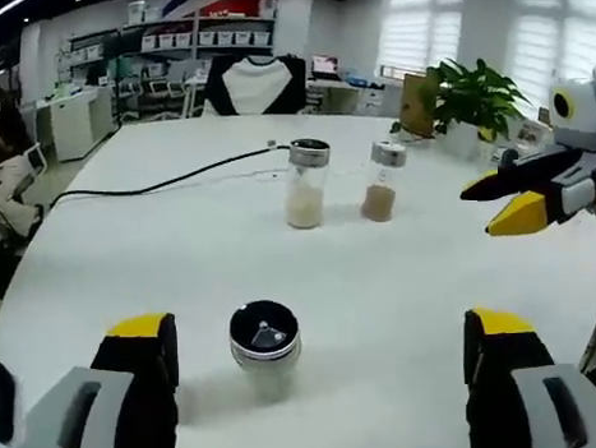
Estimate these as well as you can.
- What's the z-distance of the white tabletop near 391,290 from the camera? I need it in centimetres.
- 30.5 cm
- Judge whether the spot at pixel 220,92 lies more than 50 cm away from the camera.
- yes
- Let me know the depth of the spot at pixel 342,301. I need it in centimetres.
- 28.9 cm
